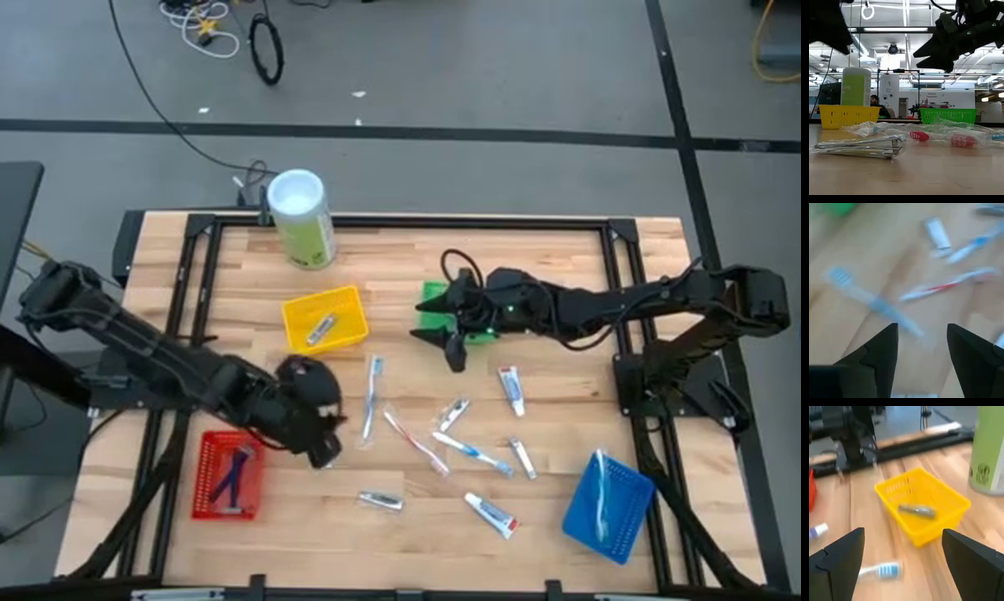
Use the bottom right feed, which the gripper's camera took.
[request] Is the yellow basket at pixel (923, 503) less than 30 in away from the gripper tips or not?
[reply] Yes
